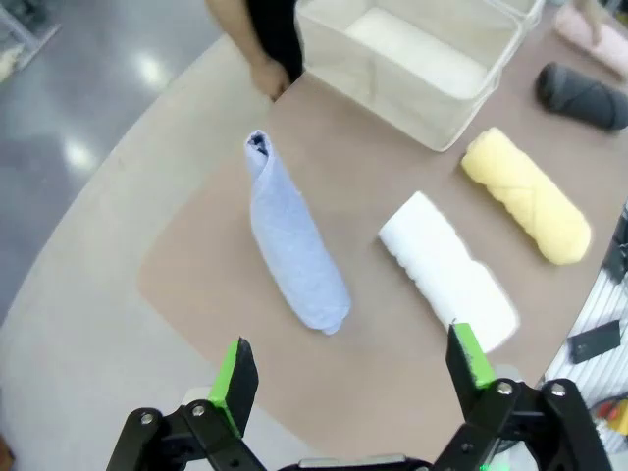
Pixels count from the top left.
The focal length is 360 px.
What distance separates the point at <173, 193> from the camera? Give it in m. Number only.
1.477
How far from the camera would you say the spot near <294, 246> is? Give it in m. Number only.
0.380
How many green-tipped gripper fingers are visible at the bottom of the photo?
Two
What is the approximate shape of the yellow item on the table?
Roughly cylindrical
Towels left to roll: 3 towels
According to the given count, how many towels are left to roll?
3 towels
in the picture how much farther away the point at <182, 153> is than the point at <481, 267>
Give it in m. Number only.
1.111
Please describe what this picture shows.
A gripper with black and green fingers is positioned above a table bearing several rolled cloths in different colours and a translucent plastic container, with a person partly visible nearby.
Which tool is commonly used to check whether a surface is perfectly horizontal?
A spirit level
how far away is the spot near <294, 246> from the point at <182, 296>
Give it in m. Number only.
0.224
